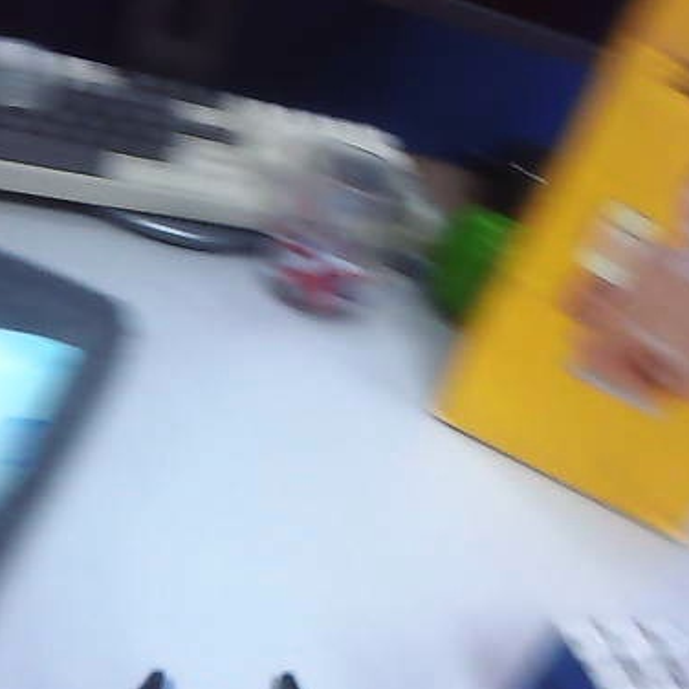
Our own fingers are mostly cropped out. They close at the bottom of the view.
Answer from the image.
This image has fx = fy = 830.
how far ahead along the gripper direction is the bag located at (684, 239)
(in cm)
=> Close to 31 cm.
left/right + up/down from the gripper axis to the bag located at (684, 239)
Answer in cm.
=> It's 19 cm to the right and 7 cm down.
